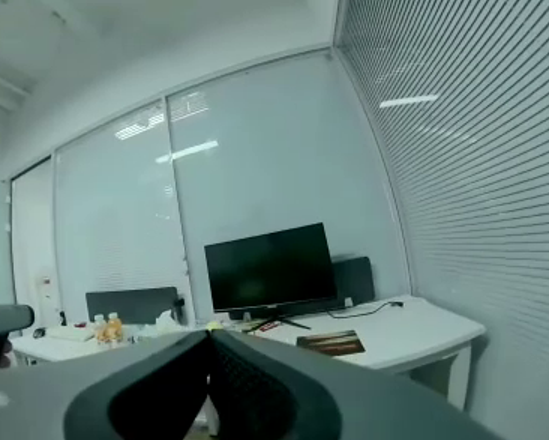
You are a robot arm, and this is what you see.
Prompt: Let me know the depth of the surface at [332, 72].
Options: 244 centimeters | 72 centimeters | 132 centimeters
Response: 132 centimeters

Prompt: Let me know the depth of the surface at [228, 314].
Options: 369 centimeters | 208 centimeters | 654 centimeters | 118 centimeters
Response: 118 centimeters

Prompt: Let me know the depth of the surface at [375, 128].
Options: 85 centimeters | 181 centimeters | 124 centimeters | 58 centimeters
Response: 124 centimeters

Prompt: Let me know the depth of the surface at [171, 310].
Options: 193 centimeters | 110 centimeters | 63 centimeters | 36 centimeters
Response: 110 centimeters

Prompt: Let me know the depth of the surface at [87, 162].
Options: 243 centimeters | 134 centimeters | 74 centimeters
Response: 134 centimeters

